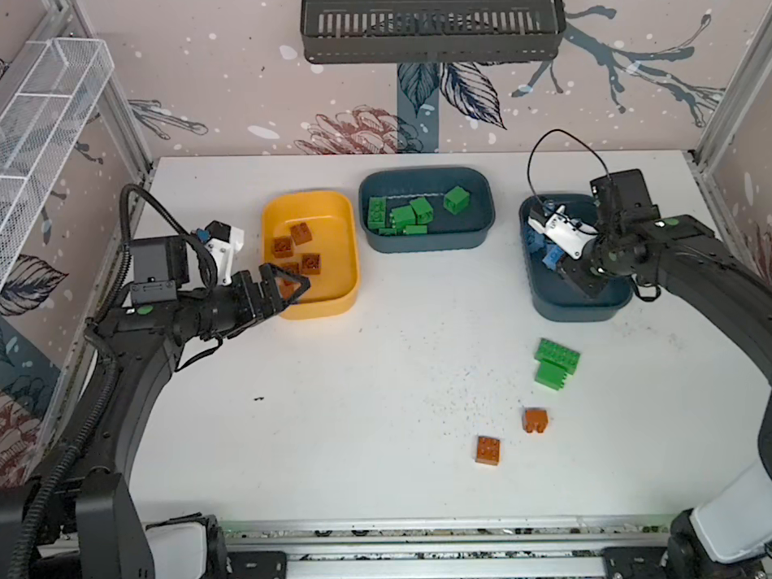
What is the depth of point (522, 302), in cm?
102.3
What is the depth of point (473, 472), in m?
0.85
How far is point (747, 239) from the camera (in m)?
1.15
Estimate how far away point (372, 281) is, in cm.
106.2
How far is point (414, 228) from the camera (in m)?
1.10
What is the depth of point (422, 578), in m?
0.76
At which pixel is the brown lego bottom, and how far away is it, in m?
(488, 450), 0.840 m
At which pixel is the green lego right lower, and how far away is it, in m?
(549, 375), 0.926 m
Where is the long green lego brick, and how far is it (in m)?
(377, 205), 1.144 m
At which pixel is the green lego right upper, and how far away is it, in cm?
(556, 354), 94.2 cm
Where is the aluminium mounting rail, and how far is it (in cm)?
(445, 575), 76.0 cm
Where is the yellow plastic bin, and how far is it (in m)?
(314, 233), 1.116 m
